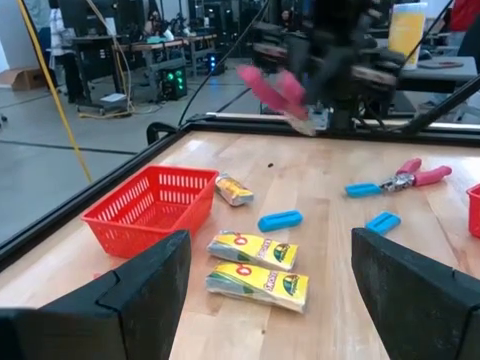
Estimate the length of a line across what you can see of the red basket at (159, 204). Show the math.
Actual size ≈ 16.7 cm
Edge pixels: (101, 245), (213, 171)
Size in the image = √((213 − 101)² + (245 − 171)²) = 134 px
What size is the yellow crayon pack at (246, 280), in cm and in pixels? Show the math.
Actual size ≈ 9.1 cm
Edge pixels: (210, 273), (306, 294)
Size in the image = √((306 − 210)² + (294 − 273)²) = 98 px
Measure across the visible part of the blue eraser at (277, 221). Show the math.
Actual size ≈ 5.9 cm
Edge pixels: (258, 225), (302, 216)
Size in the image = √((302 − 258)² + (225 − 216)²) = 45 px
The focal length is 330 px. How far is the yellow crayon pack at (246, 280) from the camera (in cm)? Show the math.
Distance = focal length × actual size / size in the image = 330 × 9.1 / 98 = 30.6 cm
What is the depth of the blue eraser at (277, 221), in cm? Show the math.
Distance = focal length × actual size / size in the image = 330 × 5.9 / 45 = 43.3 cm
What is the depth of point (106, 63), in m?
4.363
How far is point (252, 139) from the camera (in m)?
0.732
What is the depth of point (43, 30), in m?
4.178
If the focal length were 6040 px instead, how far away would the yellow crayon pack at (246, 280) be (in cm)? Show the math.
Distance = focal length × actual size / size in the image = 6040 × 9.1 / 98 = 560.9 cm
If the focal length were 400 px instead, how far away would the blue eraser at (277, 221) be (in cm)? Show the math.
Distance = focal length × actual size / size in the image = 400 × 5.9 / 45 = 52.4 cm
